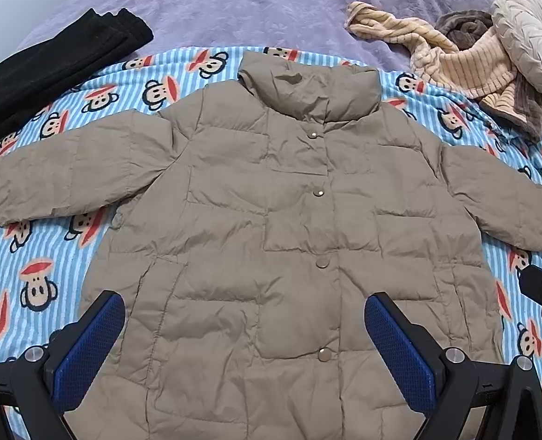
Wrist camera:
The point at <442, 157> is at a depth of 41.7cm.
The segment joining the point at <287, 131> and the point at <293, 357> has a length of 31.4cm.
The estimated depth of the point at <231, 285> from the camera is 29.5cm.
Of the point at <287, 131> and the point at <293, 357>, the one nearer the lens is the point at <293, 357>.
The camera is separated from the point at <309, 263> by 32.8cm.
